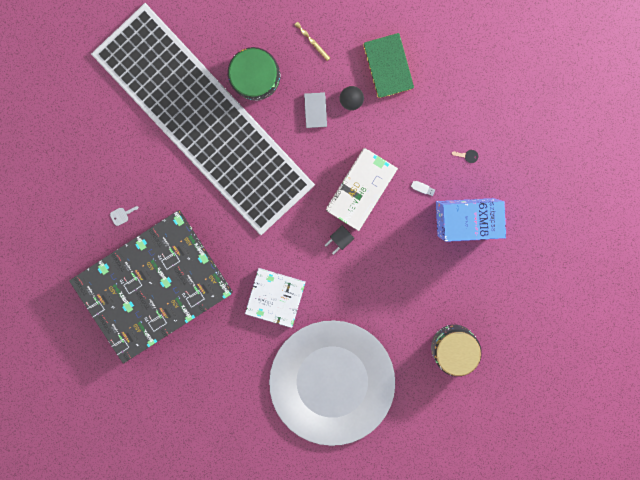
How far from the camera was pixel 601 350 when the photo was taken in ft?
9.727

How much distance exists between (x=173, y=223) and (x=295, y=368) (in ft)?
1.108

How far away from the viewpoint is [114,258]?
289.5 centimetres

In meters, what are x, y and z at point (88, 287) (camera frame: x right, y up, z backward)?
(-0.401, -0.082, -2.898)

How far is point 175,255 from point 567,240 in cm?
68.9

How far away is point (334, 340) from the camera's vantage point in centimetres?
295.6

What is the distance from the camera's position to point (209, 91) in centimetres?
292.3

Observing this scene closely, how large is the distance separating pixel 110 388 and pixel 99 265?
231 millimetres

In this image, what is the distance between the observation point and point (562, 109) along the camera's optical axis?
2.941 m

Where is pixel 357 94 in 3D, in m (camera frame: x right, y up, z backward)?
(0.065, 0.252, -2.901)

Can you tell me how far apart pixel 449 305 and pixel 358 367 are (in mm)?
195

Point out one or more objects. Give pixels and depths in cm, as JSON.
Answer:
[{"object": "box", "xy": [471, 219], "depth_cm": 277.2}, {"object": "jar", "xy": [254, 73], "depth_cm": 280.2}]

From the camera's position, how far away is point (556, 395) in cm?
296.9

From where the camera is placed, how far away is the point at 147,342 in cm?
290.3

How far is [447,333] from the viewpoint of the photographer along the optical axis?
2.872m
